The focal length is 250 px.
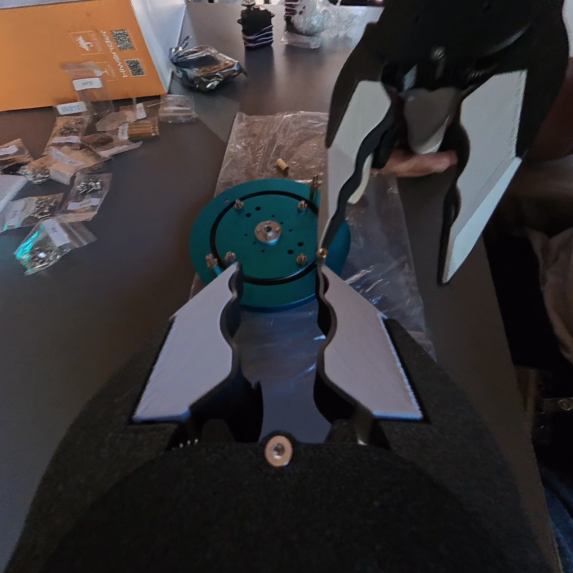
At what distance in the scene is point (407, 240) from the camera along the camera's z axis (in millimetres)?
215

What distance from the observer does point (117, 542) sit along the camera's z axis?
0.128 feet

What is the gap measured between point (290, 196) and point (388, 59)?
100mm

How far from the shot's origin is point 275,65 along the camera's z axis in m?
0.365

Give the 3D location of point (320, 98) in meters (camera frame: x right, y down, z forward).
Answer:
(0.043, -0.238, 0.322)

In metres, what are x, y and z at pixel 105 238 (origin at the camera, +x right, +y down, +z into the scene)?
(-0.161, -0.042, 0.221)

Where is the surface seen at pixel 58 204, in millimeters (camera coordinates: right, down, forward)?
(-221, -78, 239)

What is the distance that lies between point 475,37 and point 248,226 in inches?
6.20

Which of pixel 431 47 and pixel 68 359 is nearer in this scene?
pixel 431 47

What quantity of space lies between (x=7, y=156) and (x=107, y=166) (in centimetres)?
11.2

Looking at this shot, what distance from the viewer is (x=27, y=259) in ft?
0.683

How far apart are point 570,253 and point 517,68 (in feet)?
0.904

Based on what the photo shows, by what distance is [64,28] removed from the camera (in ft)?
0.859

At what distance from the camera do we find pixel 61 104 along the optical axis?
318 mm

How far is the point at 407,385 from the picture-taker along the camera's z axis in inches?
2.73

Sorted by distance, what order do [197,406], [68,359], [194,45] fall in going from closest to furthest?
1. [197,406]
2. [68,359]
3. [194,45]

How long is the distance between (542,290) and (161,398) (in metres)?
0.401

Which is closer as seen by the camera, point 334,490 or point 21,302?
point 334,490

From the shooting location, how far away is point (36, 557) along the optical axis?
40 mm

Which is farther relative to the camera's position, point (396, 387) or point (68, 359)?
point (68, 359)

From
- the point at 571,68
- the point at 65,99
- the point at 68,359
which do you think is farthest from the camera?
the point at 65,99

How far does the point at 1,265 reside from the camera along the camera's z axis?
20.9 cm

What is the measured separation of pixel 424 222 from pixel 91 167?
1.118 feet
